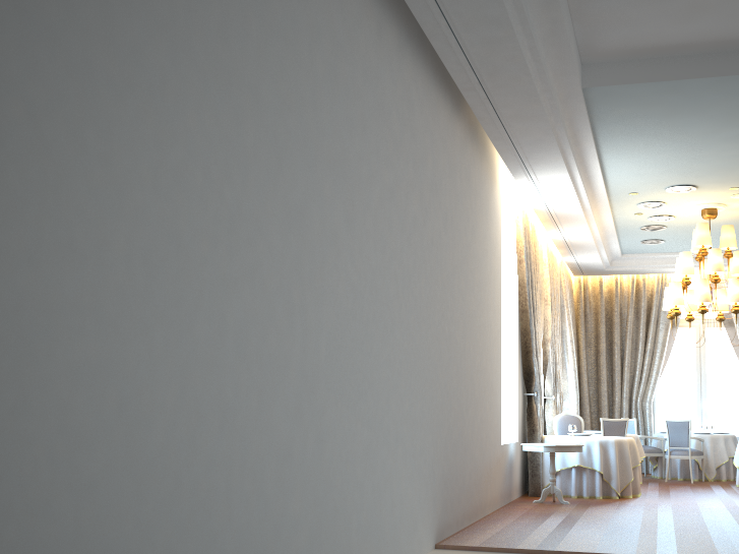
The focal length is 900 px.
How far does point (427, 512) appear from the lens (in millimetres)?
7565

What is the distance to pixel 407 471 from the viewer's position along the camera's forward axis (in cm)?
700

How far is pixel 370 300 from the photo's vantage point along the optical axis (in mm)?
6244

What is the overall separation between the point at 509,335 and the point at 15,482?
33.9 feet

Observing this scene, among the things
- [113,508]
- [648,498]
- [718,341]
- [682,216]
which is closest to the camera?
[113,508]

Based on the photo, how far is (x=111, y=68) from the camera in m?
3.39

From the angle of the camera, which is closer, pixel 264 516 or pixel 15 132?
pixel 15 132

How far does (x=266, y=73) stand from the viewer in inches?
185

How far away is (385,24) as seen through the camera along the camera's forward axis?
6792 millimetres

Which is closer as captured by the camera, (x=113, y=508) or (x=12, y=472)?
(x=12, y=472)

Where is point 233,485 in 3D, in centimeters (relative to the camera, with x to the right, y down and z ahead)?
(-63, 97, 419)

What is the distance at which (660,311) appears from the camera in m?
18.2

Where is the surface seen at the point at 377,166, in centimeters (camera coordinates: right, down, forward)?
(6, -79, 649)

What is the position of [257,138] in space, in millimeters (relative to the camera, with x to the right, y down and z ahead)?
(-558, -691, 4575)

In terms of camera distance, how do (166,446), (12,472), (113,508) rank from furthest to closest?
(166,446) > (113,508) > (12,472)

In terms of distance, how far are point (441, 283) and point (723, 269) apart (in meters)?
6.38

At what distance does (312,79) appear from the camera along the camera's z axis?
5325 millimetres

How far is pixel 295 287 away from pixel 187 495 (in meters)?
1.51

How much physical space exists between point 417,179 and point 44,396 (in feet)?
16.3

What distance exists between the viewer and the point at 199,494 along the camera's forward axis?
3.89 m

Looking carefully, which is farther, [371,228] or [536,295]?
[536,295]

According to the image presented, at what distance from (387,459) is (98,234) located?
12.3ft

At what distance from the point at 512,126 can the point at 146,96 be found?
612 cm
